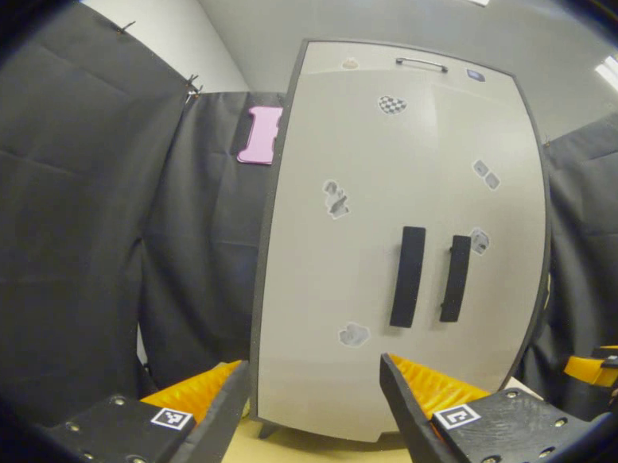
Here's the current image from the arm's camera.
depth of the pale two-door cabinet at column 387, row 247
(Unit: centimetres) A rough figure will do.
Depth: 39 cm.
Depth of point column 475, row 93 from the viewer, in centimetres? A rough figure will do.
Close to 38 cm.
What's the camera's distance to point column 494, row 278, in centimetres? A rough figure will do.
35 cm.
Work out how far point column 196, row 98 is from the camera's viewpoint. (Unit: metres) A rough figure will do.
1.06 m or so.
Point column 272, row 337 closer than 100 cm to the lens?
Yes.
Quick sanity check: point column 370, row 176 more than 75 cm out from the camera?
No.
